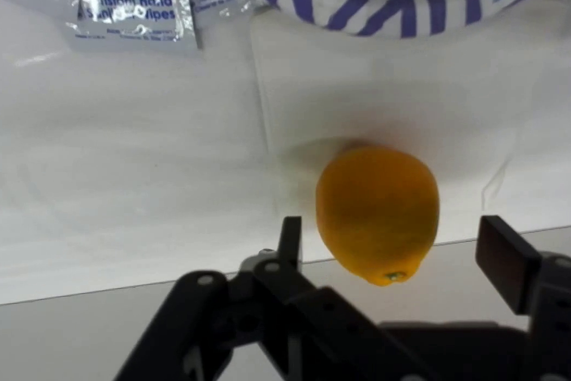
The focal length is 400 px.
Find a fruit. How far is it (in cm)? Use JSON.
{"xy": [378, 211], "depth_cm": 17.7}
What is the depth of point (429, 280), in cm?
29.0
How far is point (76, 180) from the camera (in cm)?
22.7
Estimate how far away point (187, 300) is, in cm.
10.4
